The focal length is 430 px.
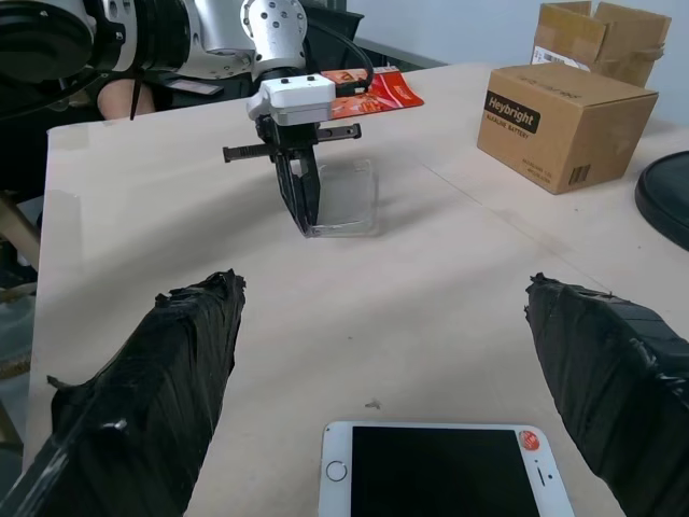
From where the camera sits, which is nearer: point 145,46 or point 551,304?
point 551,304

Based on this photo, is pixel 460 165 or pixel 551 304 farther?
pixel 460 165

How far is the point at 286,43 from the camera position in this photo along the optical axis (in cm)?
34.9

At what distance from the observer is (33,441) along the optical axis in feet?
0.75

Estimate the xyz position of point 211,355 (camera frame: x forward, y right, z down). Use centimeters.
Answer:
(8.0, -2.4, 1.8)

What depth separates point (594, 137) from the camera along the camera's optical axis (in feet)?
1.30

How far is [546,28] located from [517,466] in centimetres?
54.4

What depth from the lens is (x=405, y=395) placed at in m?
0.25

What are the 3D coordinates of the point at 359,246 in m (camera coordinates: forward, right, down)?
(0.357, 0.016, -0.011)

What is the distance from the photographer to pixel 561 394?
0.09m

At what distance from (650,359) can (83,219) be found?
1.460ft

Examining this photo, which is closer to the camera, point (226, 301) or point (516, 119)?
point (226, 301)

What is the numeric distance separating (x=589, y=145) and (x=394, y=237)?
21.1cm

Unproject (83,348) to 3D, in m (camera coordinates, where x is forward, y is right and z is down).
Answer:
(0.279, -0.169, 0.059)

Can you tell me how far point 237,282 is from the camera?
4.00 inches

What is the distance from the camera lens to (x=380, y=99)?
62.0 centimetres

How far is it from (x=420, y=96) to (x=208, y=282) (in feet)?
2.06

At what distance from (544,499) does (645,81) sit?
0.49 m

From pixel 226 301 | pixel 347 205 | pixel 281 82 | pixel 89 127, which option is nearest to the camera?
pixel 226 301

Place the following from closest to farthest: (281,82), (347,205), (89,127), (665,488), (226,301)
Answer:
(665,488), (226,301), (281,82), (347,205), (89,127)

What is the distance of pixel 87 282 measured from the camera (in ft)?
1.08

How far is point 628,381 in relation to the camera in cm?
6.6

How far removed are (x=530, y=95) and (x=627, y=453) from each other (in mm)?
428
